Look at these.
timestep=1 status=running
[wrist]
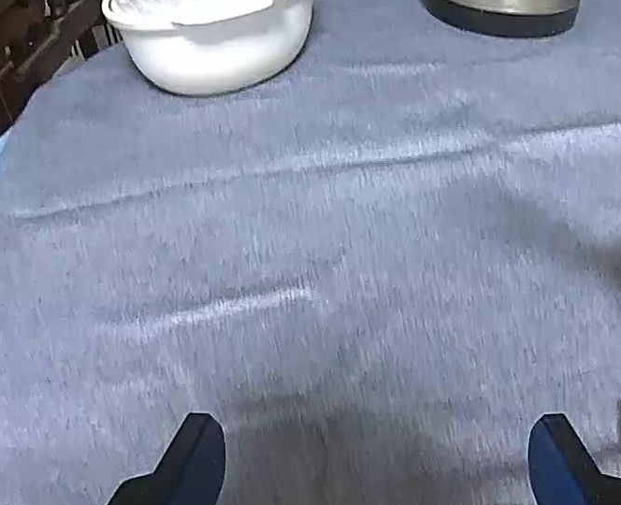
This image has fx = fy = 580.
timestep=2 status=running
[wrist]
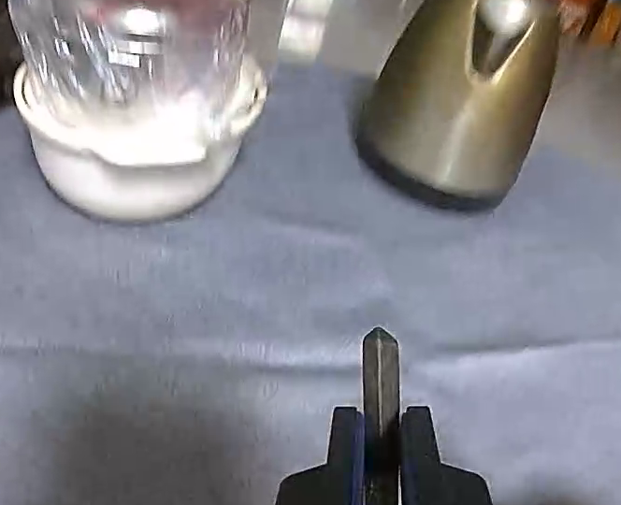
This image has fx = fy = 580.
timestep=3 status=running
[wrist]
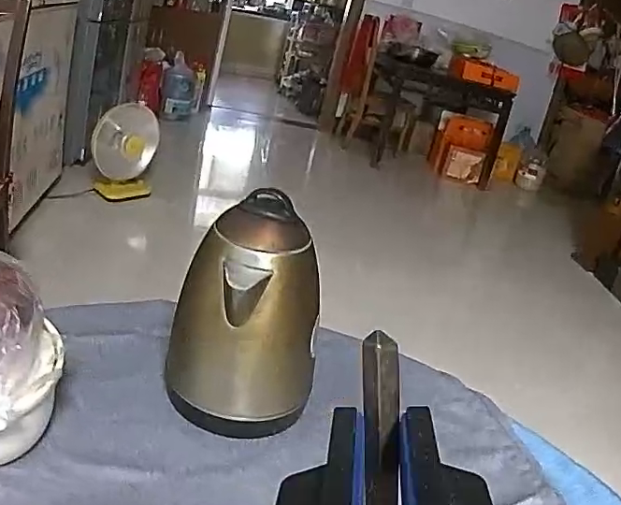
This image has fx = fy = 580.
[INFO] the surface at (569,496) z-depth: 0.529 m
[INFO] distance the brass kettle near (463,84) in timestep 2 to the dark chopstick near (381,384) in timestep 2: 0.341 m
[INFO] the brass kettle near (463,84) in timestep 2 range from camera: 0.411 m
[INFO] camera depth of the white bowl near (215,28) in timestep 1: 0.390 m
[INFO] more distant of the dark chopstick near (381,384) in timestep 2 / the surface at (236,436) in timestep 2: the surface at (236,436) in timestep 2
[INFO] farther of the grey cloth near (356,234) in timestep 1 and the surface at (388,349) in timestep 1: the grey cloth near (356,234) in timestep 1
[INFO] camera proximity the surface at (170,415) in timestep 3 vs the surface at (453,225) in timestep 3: the surface at (170,415) in timestep 3
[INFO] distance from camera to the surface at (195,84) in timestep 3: 4.117 m
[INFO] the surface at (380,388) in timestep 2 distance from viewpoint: 0.124 m
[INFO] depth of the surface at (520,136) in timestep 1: 0.374 m
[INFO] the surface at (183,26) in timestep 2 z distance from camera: 0.304 m
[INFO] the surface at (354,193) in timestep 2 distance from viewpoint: 0.480 m
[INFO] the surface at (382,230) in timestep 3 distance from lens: 2.970 m
